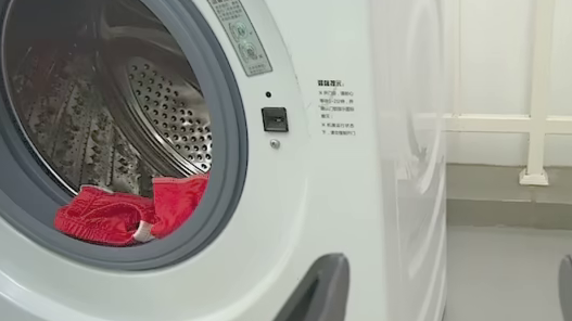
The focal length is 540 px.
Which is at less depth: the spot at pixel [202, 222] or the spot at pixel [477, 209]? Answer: spot at pixel [202, 222]
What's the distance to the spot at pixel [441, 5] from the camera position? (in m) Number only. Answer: 0.694
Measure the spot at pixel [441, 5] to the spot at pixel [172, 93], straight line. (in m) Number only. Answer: 0.461
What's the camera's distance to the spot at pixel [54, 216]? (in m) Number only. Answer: 0.630
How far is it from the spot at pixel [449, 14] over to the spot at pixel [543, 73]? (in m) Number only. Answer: 0.250
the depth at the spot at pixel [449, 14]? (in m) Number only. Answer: 1.165
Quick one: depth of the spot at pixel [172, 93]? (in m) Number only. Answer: 0.936
